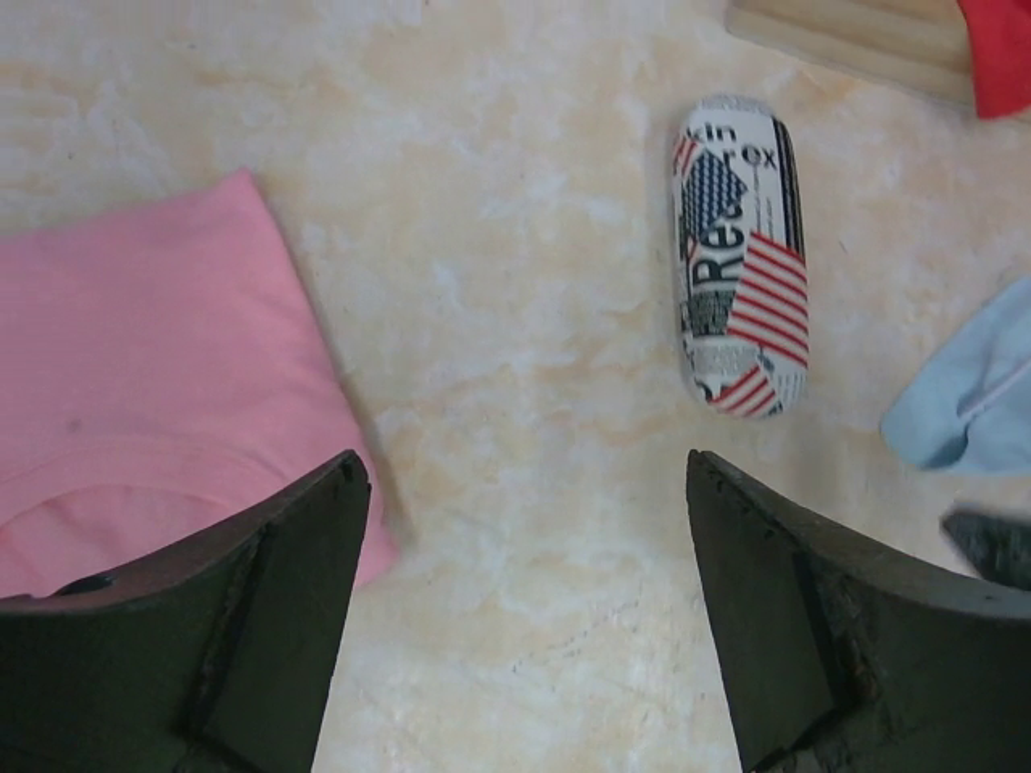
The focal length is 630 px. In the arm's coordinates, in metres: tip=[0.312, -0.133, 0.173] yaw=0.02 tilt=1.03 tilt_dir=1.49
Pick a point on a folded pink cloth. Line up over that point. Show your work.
Folded pink cloth: at (147, 388)
Where the gripper would land: (478, 476)
Error right in the image ≈ -0.141 m
Error up in the image ≈ 0.036 m
Image right, in the arm's axes = (cos(yaw), sin(yaw)) = (cos(0.02), sin(0.02)) = (1.000, 0.020)
Image up, in the arm's axes = (-sin(yaw), cos(yaw)) = (-0.020, 1.000)
Move = error right × image right + error up × image up = -0.141 × (1.000, 0.020) + 0.036 × (-0.020, 1.000) = (-0.142, 0.033) m
Target = tip + move = (0.312, -0.133) + (-0.142, 0.033) = (0.170, -0.100) m
Distance to move = √((-0.142)² + 0.033²) = 0.146 m
Lined up before moving (within 0.02 m)? 0.146 ≥ 0.02, so no
